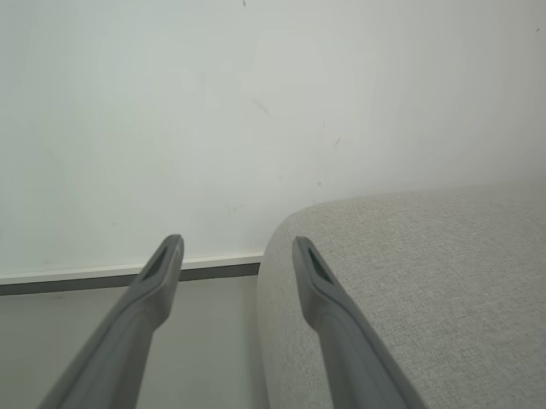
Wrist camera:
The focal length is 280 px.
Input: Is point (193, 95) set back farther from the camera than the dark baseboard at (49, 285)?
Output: No
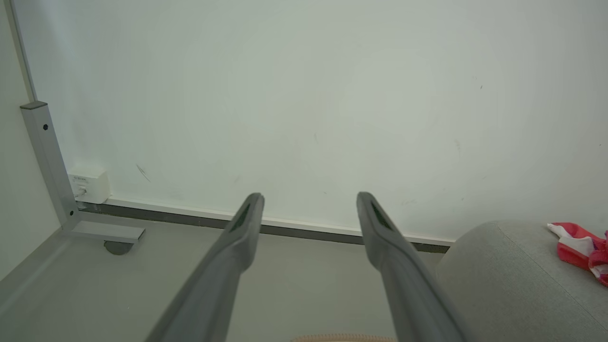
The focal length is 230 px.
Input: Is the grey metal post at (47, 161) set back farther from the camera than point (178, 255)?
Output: No
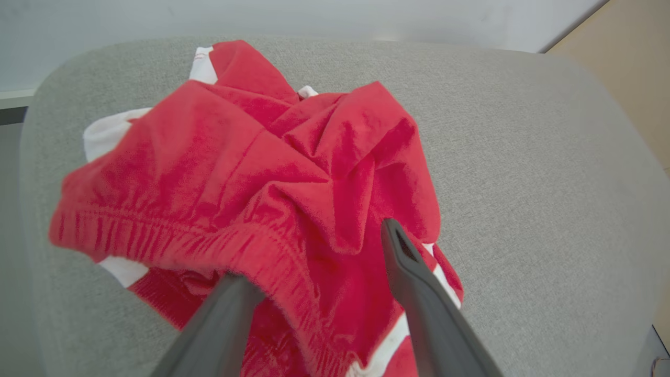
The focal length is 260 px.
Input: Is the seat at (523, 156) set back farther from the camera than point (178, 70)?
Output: Yes
